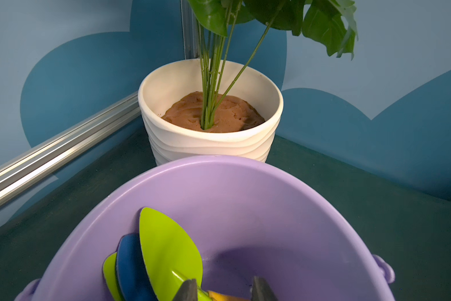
Operator: Someone sees this photo directly on a screen. Which half, left or right, should they look at to find the blue plastic shovel at column 132, row 277? Format: JSON
Robot: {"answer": "left"}
Operator: Pushing it away from the image centre, which direction does the blue plastic shovel at column 132, row 277 go: left or right? Format: JSON
Robot: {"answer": "left"}
Operator: Which of the gripper's sides, right or left, faces the lime-green plastic hand shovel at column 170, row 253 from the wrist camera's view? Format: JSON
Robot: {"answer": "left"}
